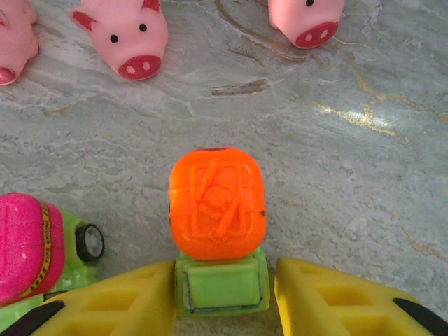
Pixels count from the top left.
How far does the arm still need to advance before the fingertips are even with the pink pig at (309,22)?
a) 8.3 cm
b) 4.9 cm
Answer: b)
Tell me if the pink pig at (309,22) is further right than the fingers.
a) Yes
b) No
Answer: a)
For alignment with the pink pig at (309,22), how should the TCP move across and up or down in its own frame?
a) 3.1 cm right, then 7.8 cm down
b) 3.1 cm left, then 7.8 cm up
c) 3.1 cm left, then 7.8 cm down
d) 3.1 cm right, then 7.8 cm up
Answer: d)
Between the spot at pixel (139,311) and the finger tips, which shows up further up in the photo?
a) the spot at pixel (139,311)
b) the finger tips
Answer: b)
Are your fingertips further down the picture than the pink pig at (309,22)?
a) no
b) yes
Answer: b)
